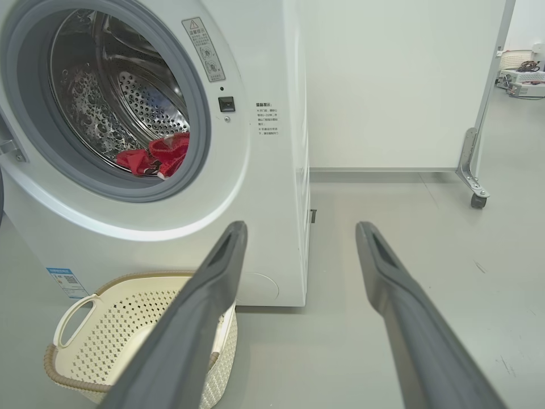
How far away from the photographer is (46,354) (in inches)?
16.08

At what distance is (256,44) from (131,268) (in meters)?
0.480

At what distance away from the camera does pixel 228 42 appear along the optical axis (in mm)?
327

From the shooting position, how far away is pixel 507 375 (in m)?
0.444

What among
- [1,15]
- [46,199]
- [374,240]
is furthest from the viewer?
[46,199]

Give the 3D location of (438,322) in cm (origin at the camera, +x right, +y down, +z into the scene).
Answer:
(3.9, 2.8, 6.3)

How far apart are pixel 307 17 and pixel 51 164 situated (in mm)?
713

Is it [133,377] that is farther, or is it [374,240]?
[374,240]

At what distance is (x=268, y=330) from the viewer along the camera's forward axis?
1.875 ft

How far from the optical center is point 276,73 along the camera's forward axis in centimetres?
33.9

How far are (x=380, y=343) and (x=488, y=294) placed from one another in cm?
28.9

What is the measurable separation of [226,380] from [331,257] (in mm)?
380

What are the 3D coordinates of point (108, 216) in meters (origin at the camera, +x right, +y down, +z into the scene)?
(-0.300, 0.023, 0.526)

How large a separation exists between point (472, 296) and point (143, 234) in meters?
0.696

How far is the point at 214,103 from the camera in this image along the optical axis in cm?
38.6

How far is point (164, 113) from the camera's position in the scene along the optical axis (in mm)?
734

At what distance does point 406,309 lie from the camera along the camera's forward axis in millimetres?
66

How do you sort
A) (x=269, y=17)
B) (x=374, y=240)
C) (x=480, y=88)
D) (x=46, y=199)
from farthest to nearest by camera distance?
(x=480, y=88) > (x=46, y=199) > (x=269, y=17) > (x=374, y=240)

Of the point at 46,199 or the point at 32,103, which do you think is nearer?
the point at 32,103

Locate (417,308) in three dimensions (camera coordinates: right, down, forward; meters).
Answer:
(0.035, 0.026, 0.066)

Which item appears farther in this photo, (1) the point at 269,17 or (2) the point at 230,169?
(2) the point at 230,169

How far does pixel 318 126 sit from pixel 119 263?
0.703 m

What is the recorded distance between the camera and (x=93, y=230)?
0.525 metres
